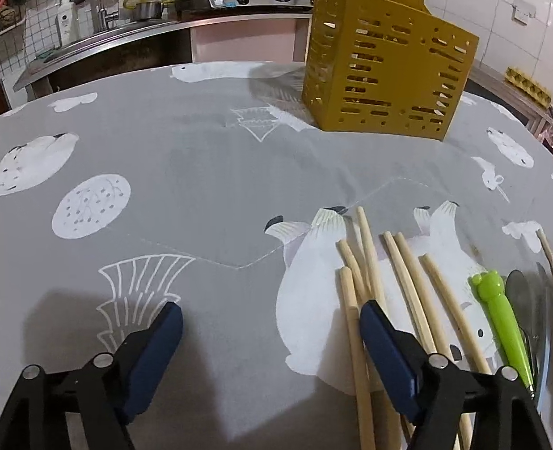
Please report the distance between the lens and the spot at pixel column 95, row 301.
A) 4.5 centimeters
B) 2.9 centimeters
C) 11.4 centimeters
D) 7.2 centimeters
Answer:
C) 11.4 centimeters
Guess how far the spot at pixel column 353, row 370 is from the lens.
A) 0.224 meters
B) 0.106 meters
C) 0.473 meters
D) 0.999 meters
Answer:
B) 0.106 meters
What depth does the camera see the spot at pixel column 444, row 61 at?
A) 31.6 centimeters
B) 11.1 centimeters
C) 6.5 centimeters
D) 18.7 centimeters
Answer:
D) 18.7 centimeters
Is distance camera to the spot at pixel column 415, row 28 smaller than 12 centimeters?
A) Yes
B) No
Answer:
B) No
